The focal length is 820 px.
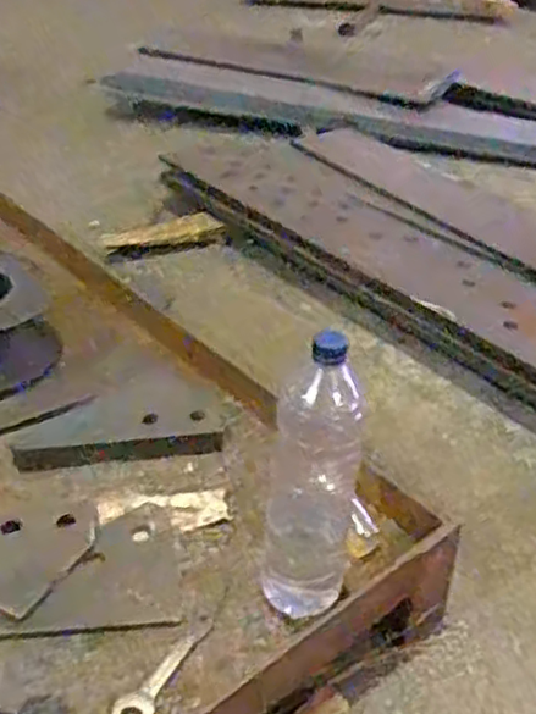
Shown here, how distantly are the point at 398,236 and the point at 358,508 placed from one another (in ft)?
2.743

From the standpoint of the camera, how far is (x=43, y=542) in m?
0.929

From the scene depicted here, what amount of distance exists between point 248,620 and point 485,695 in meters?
0.286

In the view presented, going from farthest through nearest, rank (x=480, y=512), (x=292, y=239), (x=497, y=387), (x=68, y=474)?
(x=292, y=239) > (x=497, y=387) > (x=480, y=512) > (x=68, y=474)

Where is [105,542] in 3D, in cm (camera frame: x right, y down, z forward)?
(-18.1, 20.6, 94.9)

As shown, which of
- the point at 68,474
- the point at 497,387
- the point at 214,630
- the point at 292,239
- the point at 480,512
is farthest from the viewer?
the point at 292,239

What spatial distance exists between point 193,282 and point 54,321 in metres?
0.553

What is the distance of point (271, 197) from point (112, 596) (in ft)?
3.289

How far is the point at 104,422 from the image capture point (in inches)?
42.87

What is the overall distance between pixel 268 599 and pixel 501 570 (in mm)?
351

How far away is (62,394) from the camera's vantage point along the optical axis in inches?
45.85

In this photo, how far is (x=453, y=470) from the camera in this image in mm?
1247

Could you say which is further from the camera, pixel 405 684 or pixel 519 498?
pixel 519 498

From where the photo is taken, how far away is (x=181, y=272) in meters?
1.749

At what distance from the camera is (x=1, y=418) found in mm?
1117

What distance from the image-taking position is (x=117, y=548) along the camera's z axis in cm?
94.5

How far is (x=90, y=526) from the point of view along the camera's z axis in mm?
959

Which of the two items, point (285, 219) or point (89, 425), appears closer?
point (89, 425)

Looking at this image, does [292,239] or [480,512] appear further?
[292,239]

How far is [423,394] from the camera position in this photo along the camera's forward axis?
4.530ft

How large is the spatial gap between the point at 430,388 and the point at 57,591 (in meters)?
0.733

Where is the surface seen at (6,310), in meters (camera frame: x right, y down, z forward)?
(-0.363, -0.066, 1.164)

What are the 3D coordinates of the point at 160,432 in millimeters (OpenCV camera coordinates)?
(-140, 98, 1098)
